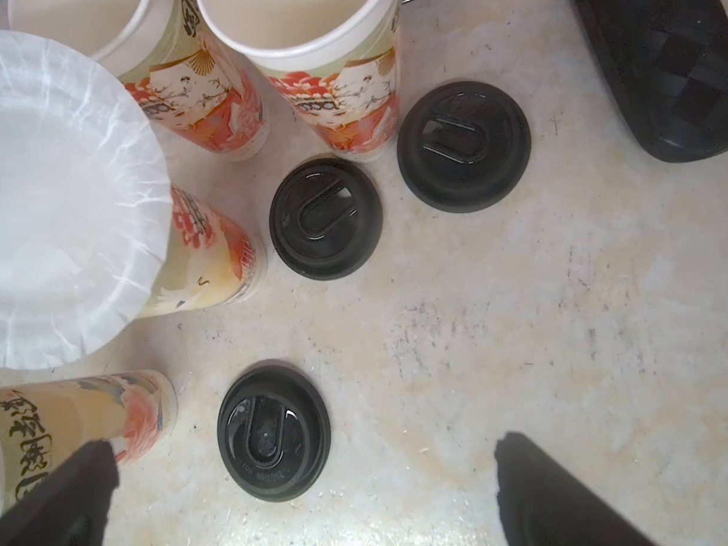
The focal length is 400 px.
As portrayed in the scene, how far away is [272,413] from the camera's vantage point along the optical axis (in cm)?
29.2

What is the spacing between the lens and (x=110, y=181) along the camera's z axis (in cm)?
14.0

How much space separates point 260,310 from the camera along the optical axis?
31.7cm

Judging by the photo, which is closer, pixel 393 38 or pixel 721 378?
pixel 393 38

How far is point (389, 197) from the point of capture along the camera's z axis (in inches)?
12.19

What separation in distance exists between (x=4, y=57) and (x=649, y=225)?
354 mm

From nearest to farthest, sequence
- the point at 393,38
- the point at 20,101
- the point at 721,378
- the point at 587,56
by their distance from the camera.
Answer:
the point at 20,101 → the point at 393,38 → the point at 721,378 → the point at 587,56

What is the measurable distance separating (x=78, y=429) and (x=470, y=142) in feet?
0.995

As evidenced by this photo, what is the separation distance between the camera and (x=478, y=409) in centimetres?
29.2

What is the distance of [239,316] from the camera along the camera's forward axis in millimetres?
319

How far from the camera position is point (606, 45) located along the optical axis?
0.277m

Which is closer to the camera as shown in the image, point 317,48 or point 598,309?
point 317,48

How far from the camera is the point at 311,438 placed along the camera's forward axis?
28.7 centimetres

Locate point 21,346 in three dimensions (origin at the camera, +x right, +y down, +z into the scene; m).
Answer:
(-0.132, 0.027, 0.136)

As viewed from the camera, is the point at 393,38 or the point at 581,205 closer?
the point at 393,38

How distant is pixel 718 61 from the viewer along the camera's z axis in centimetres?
25.8

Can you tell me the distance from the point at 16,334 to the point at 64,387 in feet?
0.393

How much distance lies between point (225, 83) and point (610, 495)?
0.339 metres

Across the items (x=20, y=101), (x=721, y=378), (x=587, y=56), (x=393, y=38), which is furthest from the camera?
(x=587, y=56)

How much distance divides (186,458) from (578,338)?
30.2 cm

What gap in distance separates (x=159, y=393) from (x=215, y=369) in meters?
0.046

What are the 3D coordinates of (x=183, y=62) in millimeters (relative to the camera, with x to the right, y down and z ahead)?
(-97, -106, 195)

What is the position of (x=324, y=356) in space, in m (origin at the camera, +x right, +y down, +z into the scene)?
(-0.032, 0.058, 0.308)
